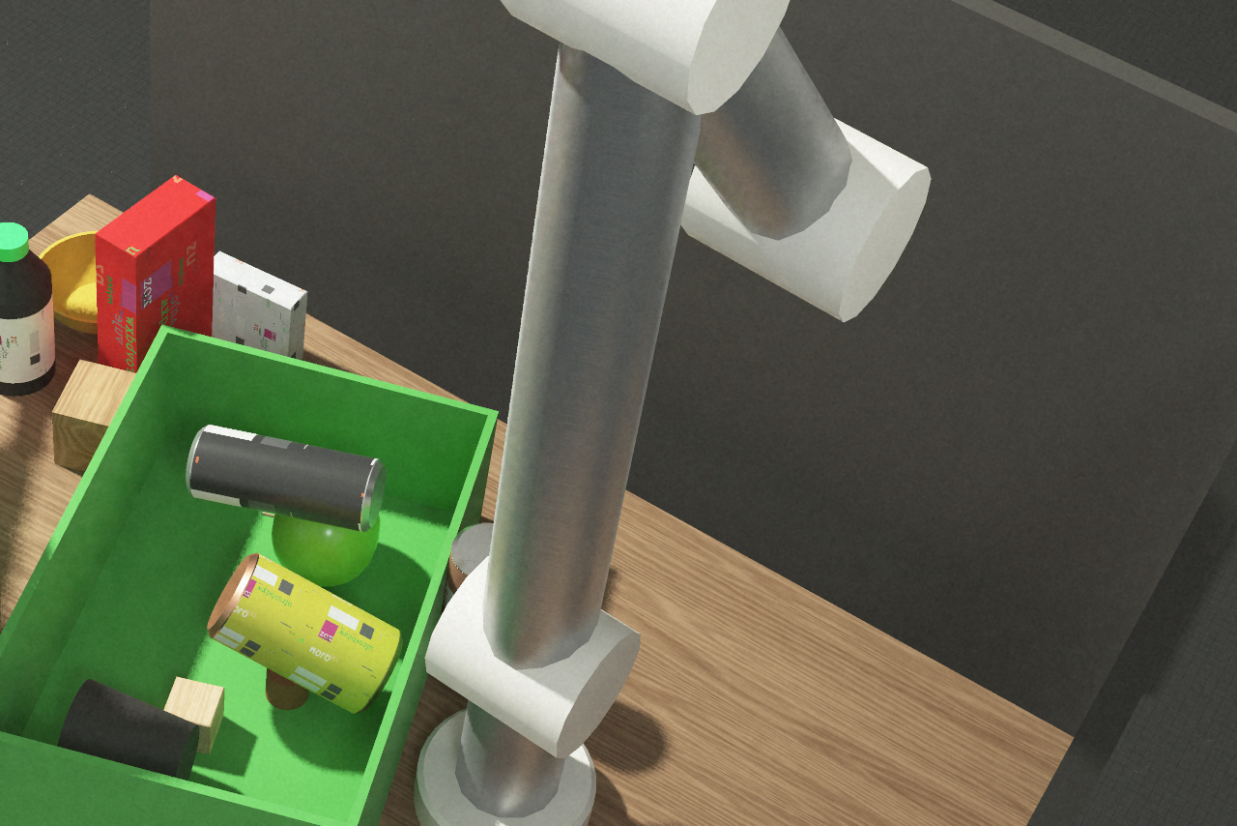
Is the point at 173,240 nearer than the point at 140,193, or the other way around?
the point at 173,240

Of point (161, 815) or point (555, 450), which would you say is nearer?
point (555, 450)

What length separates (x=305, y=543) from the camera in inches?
61.00

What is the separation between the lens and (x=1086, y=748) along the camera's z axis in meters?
1.088

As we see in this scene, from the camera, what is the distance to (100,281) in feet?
5.271

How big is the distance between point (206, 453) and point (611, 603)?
1.097 ft

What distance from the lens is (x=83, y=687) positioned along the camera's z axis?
1.426m

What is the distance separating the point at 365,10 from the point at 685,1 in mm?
823

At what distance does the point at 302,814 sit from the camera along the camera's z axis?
4.379 feet

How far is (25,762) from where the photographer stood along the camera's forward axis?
134.9 centimetres

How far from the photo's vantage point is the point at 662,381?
1771 mm

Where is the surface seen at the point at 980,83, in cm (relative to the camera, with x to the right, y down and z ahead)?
(24.3, -22.1, 144.0)

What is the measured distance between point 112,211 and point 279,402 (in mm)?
332

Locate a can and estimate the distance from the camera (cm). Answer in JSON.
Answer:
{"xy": [285, 478], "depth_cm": 150.6}

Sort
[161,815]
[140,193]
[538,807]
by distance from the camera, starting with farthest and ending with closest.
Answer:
[140,193] → [538,807] → [161,815]

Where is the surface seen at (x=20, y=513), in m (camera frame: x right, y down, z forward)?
(-0.449, 0.075, 1.613)

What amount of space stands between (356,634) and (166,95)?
63.3 cm

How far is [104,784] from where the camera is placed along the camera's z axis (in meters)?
1.349
